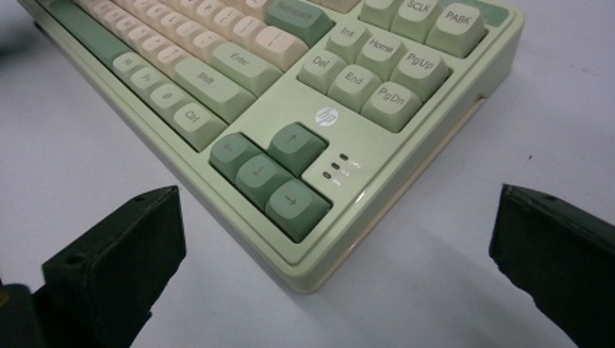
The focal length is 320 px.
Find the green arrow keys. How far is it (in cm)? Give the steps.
Position in the image: (264, 177)
Opposite edges: (245, 195), (276, 164)
Span in the image = sqrt((276 - 245)^2 + (195 - 164)^2) = 44 px
Physical span: about 1.7 cm
Depth = focal length * physical span / span in the image = 320 * 1.7 / 44 = 12.4 cm
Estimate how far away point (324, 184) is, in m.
0.12
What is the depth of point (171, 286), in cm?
13.4
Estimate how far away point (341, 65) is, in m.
0.14
